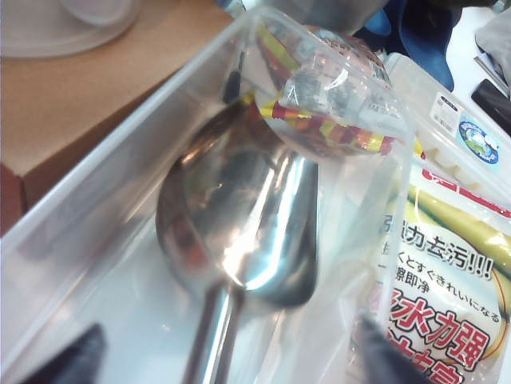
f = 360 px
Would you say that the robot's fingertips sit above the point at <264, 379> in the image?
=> Yes.
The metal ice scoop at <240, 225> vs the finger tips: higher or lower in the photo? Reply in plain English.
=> In the photo, the metal ice scoop at <240, 225> appears higher than the finger tips.
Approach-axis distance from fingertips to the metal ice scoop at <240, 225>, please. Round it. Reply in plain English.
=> Approximately 9 cm.
